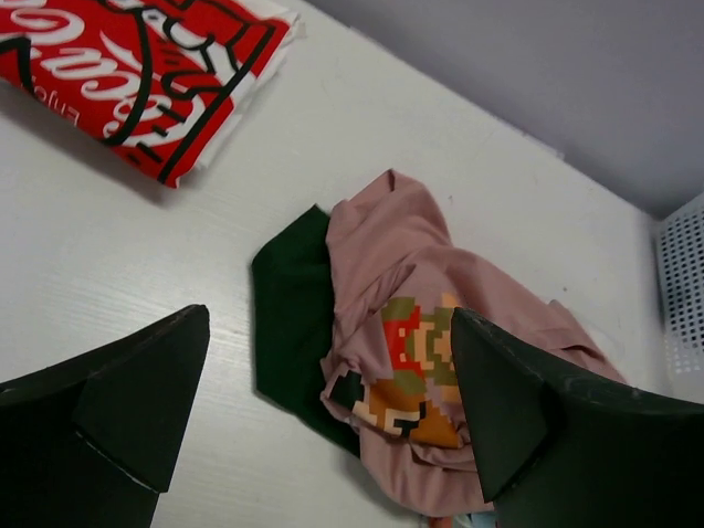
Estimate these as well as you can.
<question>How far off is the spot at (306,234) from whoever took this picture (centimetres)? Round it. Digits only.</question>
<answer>41</answer>
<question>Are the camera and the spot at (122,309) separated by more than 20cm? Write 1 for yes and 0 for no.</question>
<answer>1</answer>
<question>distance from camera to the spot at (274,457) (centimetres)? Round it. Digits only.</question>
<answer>34</answer>
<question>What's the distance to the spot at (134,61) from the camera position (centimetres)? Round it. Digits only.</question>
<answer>32</answer>
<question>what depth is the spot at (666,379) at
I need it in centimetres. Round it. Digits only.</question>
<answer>63</answer>
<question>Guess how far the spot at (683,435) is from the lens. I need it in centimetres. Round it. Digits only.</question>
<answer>5</answer>
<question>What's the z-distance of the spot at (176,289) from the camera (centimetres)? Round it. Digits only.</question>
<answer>35</answer>
